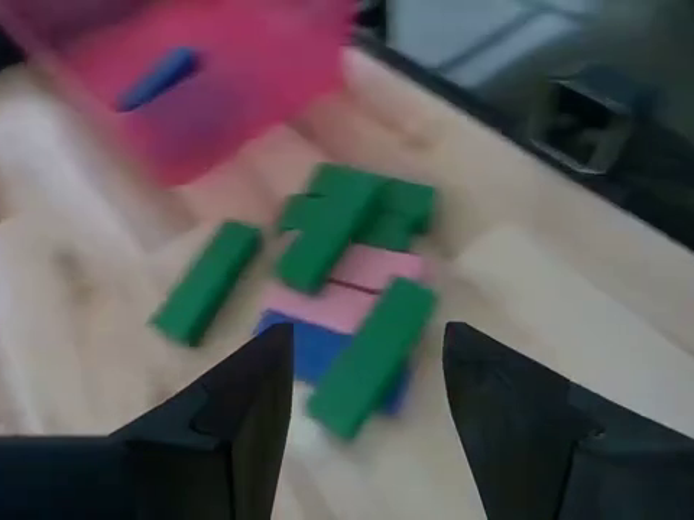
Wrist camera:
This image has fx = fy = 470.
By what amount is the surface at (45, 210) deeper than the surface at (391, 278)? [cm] 7.4cm
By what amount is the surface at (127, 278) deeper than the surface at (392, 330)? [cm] 6.4cm
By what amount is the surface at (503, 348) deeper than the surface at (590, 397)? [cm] 2.0cm
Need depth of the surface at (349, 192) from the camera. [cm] 25.0cm
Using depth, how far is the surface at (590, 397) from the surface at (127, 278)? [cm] 25.6cm
